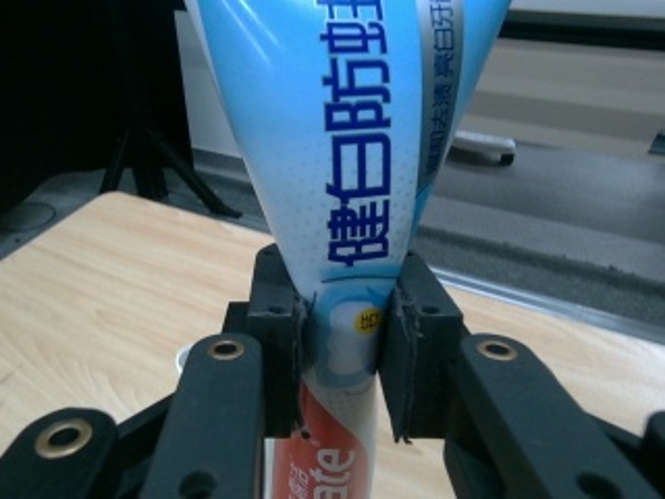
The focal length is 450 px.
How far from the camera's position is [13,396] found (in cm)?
35.1

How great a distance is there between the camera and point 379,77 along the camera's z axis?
67 millimetres

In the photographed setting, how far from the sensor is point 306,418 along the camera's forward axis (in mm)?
93

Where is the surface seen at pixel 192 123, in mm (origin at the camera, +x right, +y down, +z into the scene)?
(-553, -495, 1734)

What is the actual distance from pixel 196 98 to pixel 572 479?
71.38 inches

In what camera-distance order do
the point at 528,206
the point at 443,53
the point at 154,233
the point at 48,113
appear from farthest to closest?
1. the point at 528,206
2. the point at 48,113
3. the point at 154,233
4. the point at 443,53

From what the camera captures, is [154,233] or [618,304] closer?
[154,233]

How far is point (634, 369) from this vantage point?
40.3cm

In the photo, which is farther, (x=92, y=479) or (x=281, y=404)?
(x=281, y=404)

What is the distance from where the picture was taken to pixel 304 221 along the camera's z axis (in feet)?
0.246

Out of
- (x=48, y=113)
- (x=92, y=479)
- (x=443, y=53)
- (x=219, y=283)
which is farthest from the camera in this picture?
(x=48, y=113)

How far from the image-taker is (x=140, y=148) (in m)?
1.508

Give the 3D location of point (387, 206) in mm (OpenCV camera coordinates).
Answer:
(9, -7, 75)

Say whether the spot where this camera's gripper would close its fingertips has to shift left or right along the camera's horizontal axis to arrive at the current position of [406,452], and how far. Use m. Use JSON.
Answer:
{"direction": "right", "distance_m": 0.054}

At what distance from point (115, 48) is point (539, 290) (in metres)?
1.428

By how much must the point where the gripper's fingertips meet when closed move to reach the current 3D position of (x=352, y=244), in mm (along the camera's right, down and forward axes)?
(4, -7, -35)

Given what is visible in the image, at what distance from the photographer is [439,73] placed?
0.233ft

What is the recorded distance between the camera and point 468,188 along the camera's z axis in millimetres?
1773

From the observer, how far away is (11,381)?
0.361 meters

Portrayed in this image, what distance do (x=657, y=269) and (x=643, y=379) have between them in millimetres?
1259

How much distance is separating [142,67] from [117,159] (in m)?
0.316

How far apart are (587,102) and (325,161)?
1.414 m

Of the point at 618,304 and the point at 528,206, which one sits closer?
the point at 618,304

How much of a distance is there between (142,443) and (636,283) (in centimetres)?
159.2

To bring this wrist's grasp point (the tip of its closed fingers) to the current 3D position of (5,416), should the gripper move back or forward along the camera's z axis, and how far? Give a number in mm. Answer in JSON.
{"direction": "forward", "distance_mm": 223}

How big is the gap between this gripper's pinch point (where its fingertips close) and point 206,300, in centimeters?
35.9

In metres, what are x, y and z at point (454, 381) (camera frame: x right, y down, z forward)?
(0.019, 0.021, 0.074)
